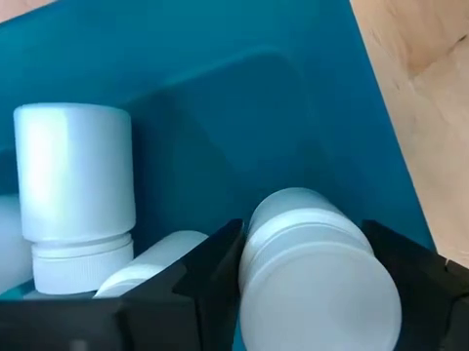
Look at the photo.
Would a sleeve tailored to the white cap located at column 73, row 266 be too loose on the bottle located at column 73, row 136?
no
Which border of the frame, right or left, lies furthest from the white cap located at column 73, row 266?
right
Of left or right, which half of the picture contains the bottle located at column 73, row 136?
left
